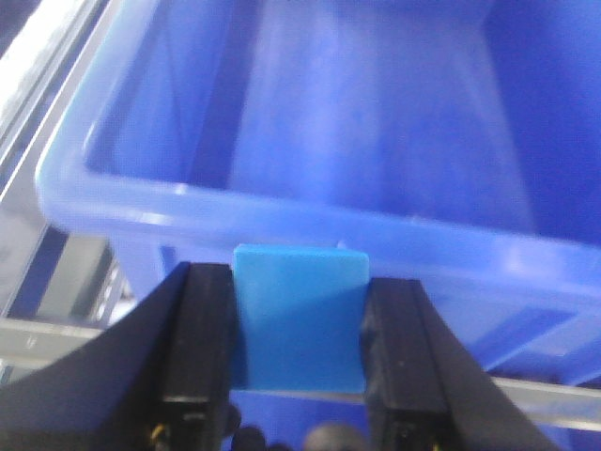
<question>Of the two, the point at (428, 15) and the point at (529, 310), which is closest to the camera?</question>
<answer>The point at (529, 310).</answer>
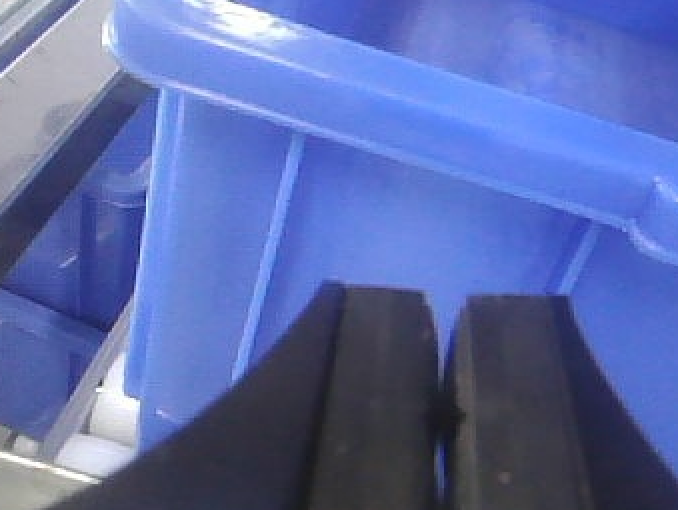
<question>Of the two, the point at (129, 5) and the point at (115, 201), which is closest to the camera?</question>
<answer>The point at (129, 5).</answer>
